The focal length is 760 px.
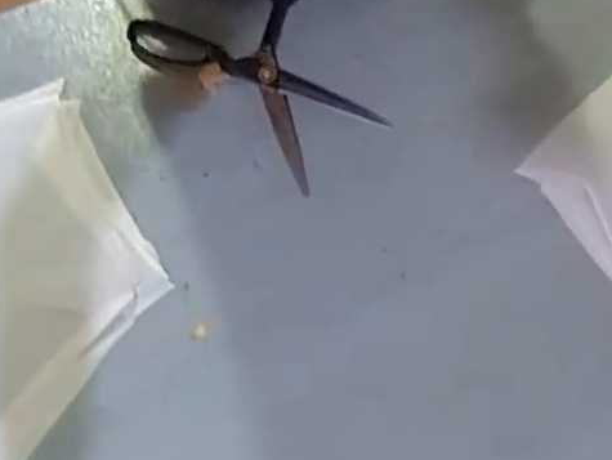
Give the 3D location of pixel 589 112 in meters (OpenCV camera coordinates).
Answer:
(0.260, -0.108, 0.687)

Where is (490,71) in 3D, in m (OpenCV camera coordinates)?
(0.173, -0.149, 0.706)

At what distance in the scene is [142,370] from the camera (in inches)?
22.57

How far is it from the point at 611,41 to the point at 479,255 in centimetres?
26.2

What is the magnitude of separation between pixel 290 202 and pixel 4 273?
227 mm

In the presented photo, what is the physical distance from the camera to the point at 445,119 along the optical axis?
0.675 meters

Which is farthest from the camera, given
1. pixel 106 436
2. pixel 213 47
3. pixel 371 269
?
pixel 213 47

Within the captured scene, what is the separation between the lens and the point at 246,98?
0.672 metres

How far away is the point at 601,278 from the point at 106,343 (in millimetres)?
393

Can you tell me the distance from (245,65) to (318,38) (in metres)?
0.083

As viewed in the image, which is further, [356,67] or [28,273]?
[356,67]

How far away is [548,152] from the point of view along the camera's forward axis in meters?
0.666

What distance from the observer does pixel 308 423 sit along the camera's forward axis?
56.6 centimetres

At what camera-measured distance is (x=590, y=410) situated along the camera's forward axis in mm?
576

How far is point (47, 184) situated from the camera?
631 mm

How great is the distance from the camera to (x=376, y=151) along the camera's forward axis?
2.159ft

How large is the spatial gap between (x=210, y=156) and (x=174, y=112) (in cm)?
5.7

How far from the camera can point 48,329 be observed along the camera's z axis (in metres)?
0.583

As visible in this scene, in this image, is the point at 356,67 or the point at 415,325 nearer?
the point at 415,325

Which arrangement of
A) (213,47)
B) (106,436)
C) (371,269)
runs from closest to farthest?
1. (106,436)
2. (371,269)
3. (213,47)

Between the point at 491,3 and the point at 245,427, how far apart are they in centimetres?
46.8

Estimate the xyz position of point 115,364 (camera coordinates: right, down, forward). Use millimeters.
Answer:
(-141, 99, 576)

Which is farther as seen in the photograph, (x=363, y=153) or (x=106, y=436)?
(x=363, y=153)
